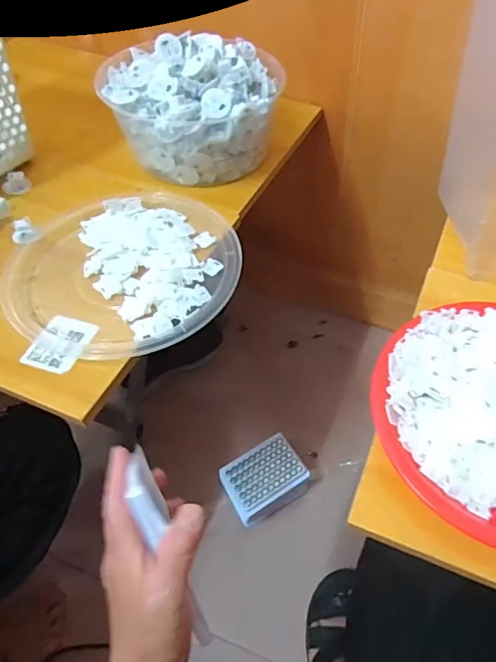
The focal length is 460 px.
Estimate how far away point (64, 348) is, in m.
0.44
